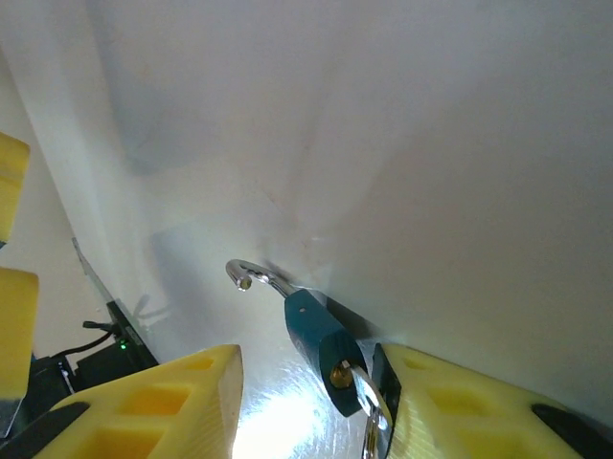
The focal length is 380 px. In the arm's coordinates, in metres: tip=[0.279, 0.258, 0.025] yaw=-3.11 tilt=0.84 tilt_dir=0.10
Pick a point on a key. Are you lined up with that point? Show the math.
Key: at (313, 337)
Going straight down, the gripper lands at: (311, 362)
Offset right in the picture ≈ -0.001 m
Offset up in the picture ≈ 0.007 m
Picture right, in the arm's axes = (cos(yaw), sin(yaw)) = (cos(-3.11), sin(-3.11)) = (-1.000, -0.032)
Picture up, in the arm's axes = (-sin(yaw), cos(yaw)) = (0.032, -1.000)
Move = offset right × picture right + offset up × picture up = -0.001 × (-1.000, -0.032) + 0.007 × (0.032, -1.000) = (0.001, -0.007) m
Goal = tip + move = (0.279, 0.258) + (0.001, -0.007) = (0.280, 0.251) m
Length of the move = √(0.001² + (-0.007)²) = 0.007 m
Lined up (within 0.02 m)? 0.007 < 0.02, so yes
